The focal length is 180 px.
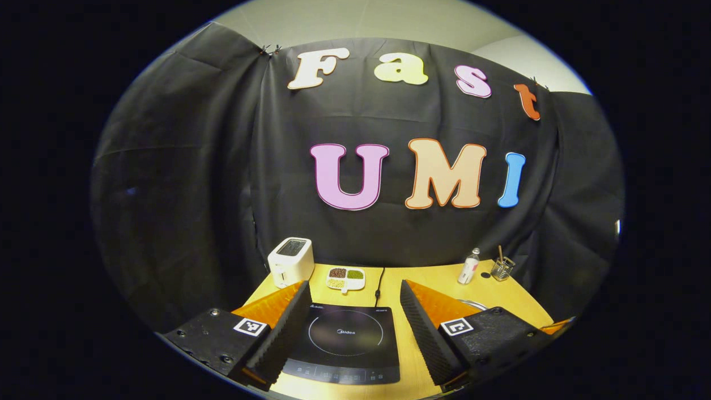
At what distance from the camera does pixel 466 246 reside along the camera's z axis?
70.3 centimetres

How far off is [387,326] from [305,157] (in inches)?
28.80

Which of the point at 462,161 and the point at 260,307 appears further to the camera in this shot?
the point at 462,161

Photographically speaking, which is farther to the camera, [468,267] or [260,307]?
[468,267]

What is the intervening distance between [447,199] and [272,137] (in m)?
0.79

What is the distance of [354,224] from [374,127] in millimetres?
446

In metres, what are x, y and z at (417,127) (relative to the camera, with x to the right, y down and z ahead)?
(0.243, -0.322, 0.628)

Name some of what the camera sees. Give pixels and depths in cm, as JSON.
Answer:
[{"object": "cooktop", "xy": [344, 337], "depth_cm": 32.4}]

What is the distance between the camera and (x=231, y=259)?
24.96 inches

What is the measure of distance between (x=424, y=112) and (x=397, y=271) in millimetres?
769

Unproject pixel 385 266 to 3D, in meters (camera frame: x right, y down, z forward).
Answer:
(0.136, 0.343, 0.765)

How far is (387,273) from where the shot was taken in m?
0.71

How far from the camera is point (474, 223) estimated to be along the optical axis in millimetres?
679

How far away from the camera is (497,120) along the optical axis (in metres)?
0.57

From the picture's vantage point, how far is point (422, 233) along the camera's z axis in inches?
28.08

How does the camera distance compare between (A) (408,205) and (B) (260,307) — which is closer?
(B) (260,307)

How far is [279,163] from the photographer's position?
2.332 feet

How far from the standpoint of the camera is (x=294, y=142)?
0.69 m
